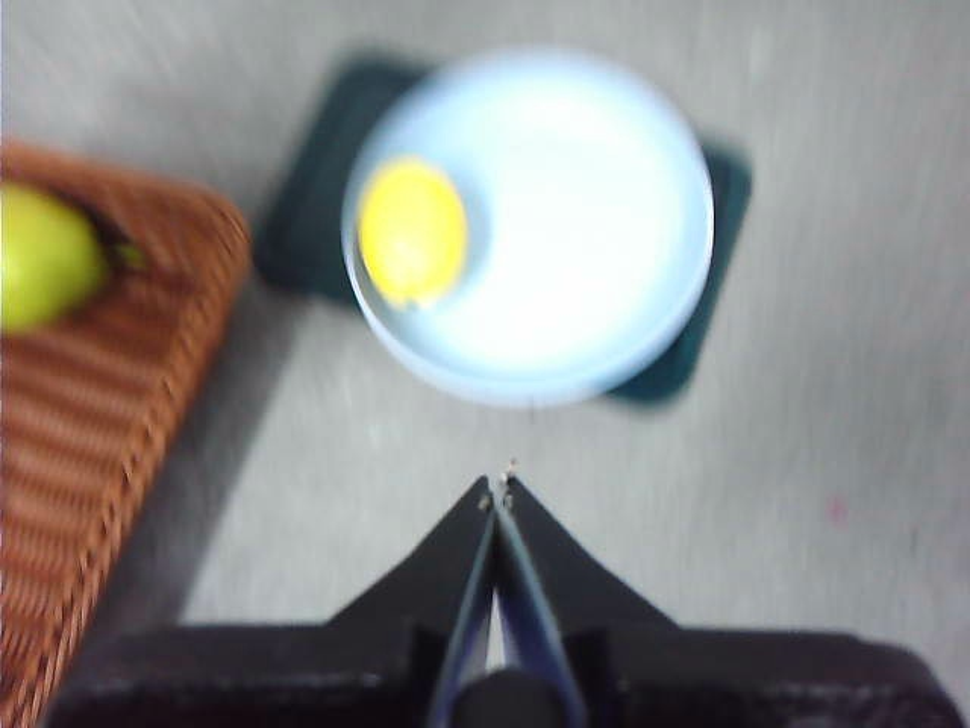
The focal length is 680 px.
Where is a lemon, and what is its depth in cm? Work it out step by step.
Location: (413, 226)
Opposite edges: (408, 157), (417, 304)
Size in the image = √((417 − 408)² + (304 − 157)²) = 147 px
Actual size ≈ 7.6 cm
Depth = focal length × actual size ÷ size in the image = 680 × 7.6 ÷ 147 = 35.2 cm
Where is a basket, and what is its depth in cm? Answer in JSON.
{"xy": [102, 382], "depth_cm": 38.4}
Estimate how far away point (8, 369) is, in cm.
38.9
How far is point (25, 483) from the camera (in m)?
0.37
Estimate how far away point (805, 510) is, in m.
0.34
